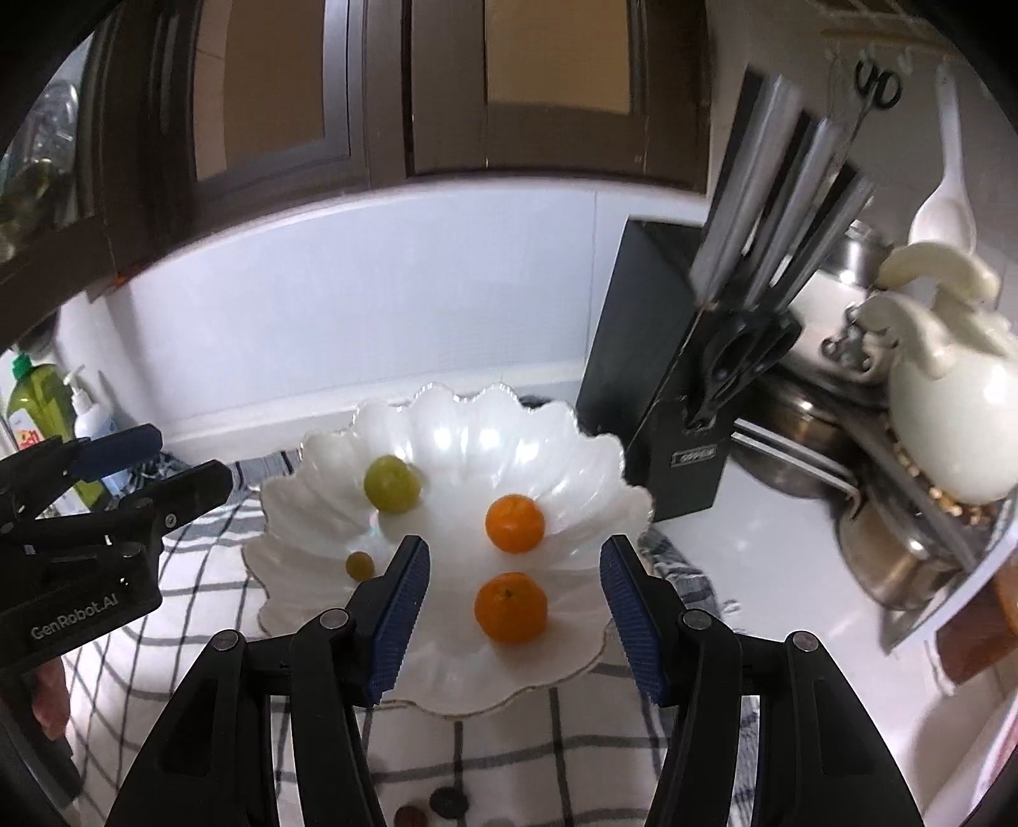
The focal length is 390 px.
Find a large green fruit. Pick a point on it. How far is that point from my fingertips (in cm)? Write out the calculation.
Where the fingertips would meet: pixel (518, 546), depth ≈ 12.9 cm
Large green fruit: pixel (391, 483), depth ≈ 30.0 cm
Ahead = object depth - fingertip depth = 30.0 - 12.9 = 17.1 cm
Right of the fingertips ≈ -9.9 cm
Down from the fingertips ≈ 0.0 cm
Straight-line distance = √(ahead² + right² + down²) = √(17.1² + (-9.9)² + 0.0²) = 19.8 cm
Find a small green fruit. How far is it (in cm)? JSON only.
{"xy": [359, 564], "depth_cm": 26.1}
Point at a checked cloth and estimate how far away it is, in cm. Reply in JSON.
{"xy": [509, 750], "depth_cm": 17.9}
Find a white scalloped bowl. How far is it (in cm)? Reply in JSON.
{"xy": [572, 439], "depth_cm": 32.4}
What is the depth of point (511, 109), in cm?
30.0
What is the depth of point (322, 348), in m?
0.36
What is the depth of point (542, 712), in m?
0.20
